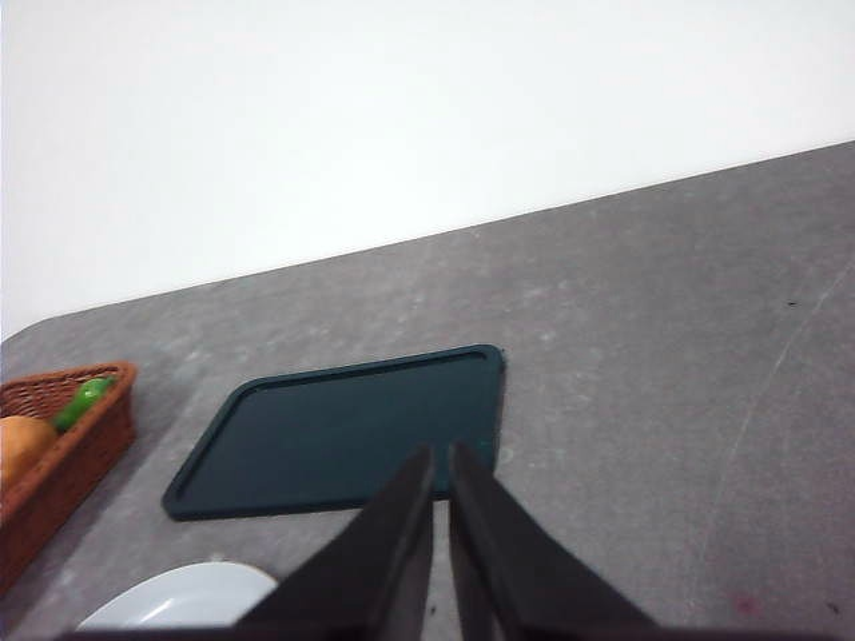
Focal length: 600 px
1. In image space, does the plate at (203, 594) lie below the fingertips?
yes
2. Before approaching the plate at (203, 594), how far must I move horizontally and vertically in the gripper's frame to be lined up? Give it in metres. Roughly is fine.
left by 0.15 metres / down by 0.23 metres
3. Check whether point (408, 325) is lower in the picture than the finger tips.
no
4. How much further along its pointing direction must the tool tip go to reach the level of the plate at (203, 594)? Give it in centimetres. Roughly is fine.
19 centimetres
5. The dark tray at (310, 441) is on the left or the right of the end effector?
left
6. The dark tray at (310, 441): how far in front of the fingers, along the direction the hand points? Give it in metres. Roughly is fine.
0.32 metres
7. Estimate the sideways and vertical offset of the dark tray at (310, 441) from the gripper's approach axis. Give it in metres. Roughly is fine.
left by 0.10 metres / down by 0.20 metres
